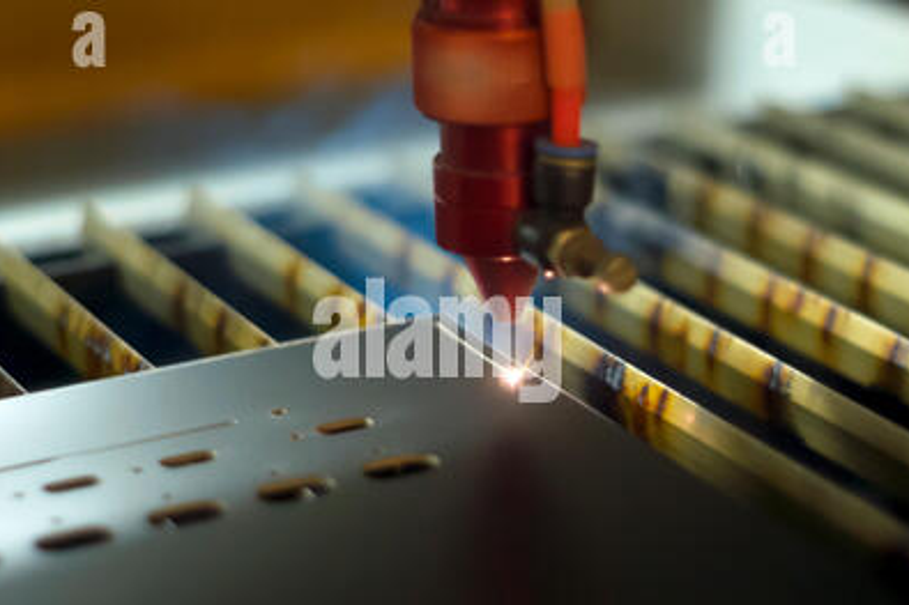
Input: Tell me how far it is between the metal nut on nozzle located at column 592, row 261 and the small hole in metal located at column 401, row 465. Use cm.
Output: 5.6
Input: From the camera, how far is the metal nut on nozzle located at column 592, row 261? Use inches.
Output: 17.6
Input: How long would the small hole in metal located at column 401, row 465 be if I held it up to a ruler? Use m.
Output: 0.014
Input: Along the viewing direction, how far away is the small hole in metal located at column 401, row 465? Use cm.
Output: 47.1
